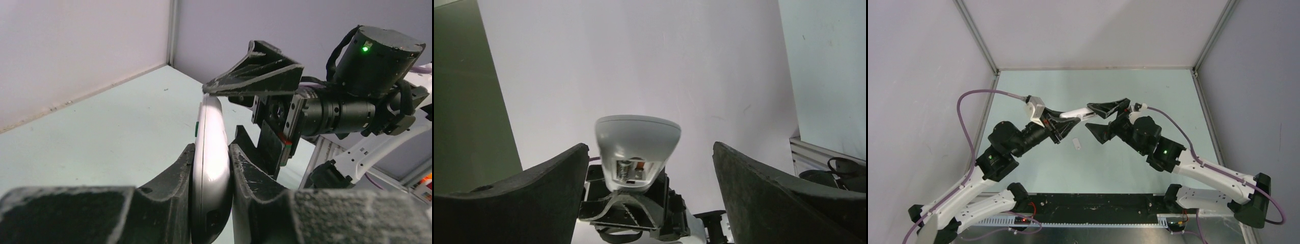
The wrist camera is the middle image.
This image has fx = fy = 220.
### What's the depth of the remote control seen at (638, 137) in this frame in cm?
10.8

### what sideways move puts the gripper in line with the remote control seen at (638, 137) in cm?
left 0.6

